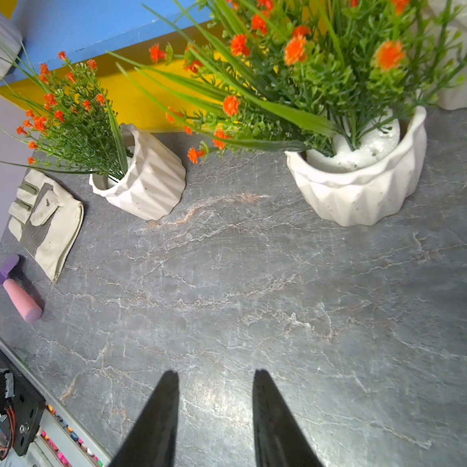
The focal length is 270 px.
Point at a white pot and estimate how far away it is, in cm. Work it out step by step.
Location: (150, 187)
Edge pixels: (122, 208), (162, 143)
Size in pixels = √((162 - 122)² + (208 - 143)²) = 76 px
True size ≈ 8.3 cm
Distance from the camera = focal length × true size / size in pixels = 270 × 8.3 / 76 = 29.5 cm
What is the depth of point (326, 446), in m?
0.202
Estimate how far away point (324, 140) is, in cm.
16.1
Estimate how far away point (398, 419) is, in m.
0.185
